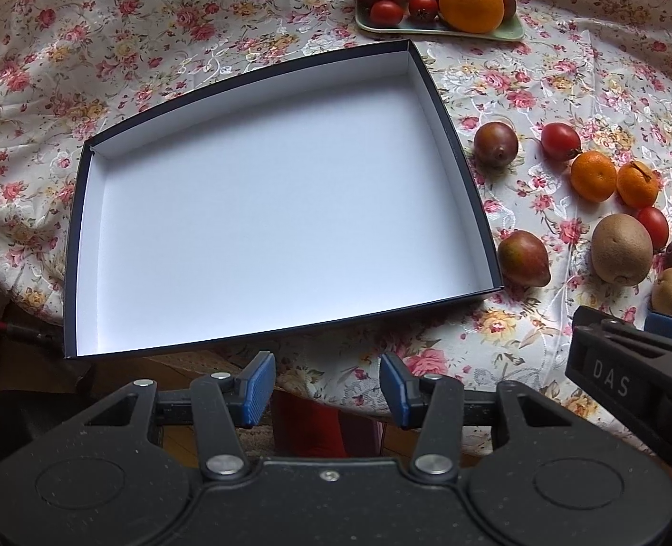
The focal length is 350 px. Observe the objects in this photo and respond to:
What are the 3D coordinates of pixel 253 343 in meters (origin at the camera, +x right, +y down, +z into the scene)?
(-0.059, 0.050, 0.244)

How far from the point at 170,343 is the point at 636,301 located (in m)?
0.361

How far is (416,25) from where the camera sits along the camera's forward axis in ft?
0.989

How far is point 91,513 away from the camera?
38 millimetres

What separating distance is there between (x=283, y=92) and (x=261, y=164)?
71 mm

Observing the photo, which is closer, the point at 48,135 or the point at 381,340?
the point at 381,340

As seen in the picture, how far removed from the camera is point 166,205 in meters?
0.275

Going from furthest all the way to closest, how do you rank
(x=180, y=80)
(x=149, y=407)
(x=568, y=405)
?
(x=180, y=80)
(x=568, y=405)
(x=149, y=407)

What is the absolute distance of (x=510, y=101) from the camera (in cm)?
26.2

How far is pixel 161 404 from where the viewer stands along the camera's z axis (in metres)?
0.087

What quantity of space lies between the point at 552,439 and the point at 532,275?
164 mm

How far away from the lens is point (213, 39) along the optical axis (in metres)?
0.342

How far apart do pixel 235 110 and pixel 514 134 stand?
235 mm

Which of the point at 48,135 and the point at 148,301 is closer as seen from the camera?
the point at 148,301

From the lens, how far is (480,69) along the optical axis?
276 mm

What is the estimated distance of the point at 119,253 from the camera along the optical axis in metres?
0.272

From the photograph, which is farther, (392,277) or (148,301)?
(148,301)

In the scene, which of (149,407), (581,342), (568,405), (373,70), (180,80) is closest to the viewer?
(149,407)

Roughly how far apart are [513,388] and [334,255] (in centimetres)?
16.9

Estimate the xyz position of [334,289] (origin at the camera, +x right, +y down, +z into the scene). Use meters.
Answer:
(-0.001, 0.011, 0.236)

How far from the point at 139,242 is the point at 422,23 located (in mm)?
353

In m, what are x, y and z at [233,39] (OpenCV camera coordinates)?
(-0.119, -0.275, 0.341)

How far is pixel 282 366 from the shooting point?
0.776 feet
